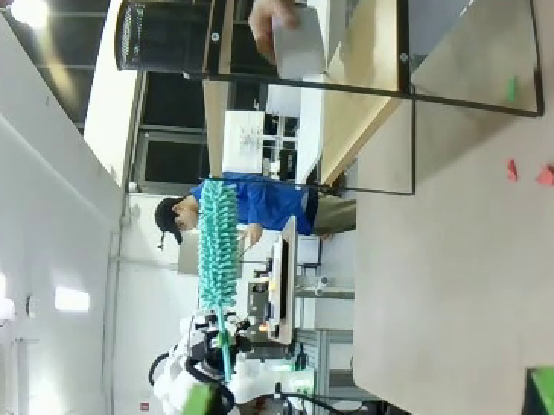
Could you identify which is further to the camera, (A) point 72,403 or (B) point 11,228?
(A) point 72,403

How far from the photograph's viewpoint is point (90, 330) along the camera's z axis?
15.234 ft

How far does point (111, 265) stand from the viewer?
16.586 feet

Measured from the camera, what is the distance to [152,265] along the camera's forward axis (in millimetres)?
4991

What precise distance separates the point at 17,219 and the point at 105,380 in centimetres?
230.5

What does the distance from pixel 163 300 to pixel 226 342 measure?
13.353ft

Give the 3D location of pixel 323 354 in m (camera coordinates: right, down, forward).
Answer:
(0.201, 0.661, 2.388)

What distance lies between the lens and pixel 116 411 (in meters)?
4.87

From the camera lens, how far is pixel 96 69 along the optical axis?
512.9 cm

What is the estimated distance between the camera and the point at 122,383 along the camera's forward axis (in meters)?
4.89

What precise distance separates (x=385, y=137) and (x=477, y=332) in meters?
0.56

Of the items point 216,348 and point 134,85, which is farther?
point 134,85

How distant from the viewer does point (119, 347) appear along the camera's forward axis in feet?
16.13

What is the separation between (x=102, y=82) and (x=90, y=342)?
8.013 feet

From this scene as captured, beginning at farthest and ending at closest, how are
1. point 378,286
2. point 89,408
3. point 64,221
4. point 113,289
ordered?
point 113,289, point 89,408, point 64,221, point 378,286

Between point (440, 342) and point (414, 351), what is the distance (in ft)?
0.35

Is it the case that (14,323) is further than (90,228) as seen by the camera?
No

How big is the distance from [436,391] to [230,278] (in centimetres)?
47.0

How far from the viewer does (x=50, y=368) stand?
3.70 meters

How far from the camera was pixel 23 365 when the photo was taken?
10.561ft

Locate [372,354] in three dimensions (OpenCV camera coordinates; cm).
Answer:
(19.3, 30.5, 109.1)

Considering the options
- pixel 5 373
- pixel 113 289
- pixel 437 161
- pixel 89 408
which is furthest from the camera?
pixel 113 289

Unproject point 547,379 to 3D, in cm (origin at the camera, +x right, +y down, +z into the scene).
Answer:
(6.3, 4.0, 11.3)
